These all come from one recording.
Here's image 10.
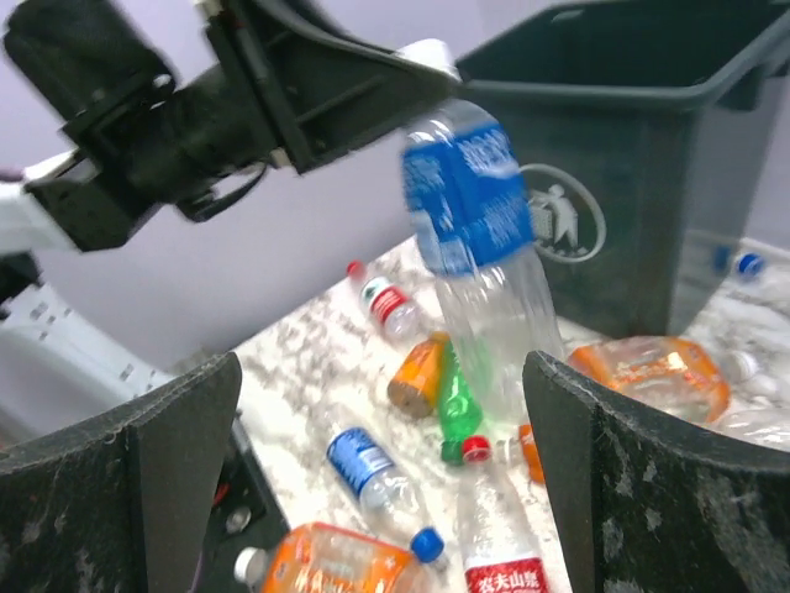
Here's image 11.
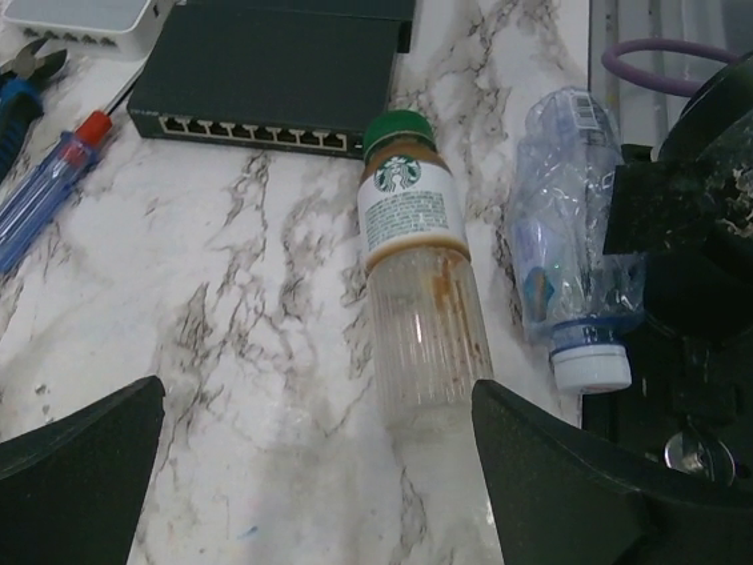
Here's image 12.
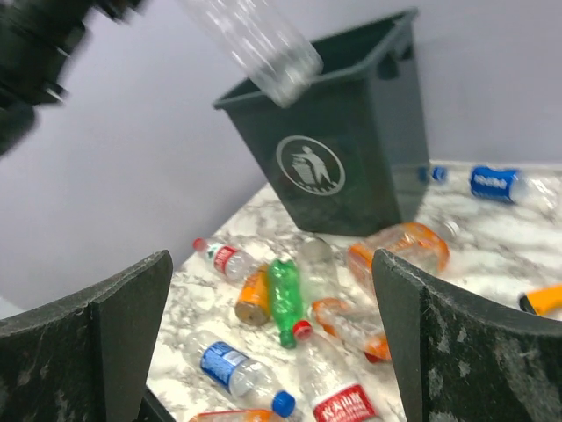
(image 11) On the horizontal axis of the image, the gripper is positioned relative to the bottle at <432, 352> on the left.
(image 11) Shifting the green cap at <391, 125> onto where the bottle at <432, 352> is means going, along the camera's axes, 1cm right, 12cm down and 6cm back.
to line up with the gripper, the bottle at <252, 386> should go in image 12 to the right.
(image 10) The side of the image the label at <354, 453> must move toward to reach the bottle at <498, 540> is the right.
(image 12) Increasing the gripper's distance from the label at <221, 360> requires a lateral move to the right.
